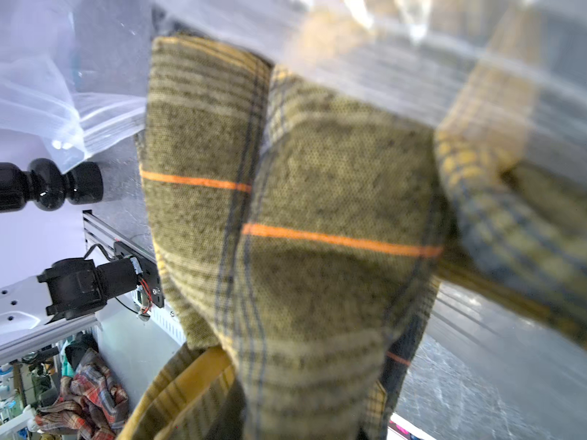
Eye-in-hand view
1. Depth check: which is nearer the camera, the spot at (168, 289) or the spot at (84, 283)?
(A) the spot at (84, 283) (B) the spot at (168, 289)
(B) the spot at (168, 289)
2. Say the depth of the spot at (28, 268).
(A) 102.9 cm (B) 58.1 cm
(B) 58.1 cm
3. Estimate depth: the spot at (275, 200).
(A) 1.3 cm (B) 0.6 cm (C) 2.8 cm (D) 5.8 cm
(D) 5.8 cm
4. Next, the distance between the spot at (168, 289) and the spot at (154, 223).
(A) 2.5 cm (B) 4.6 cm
(A) 2.5 cm
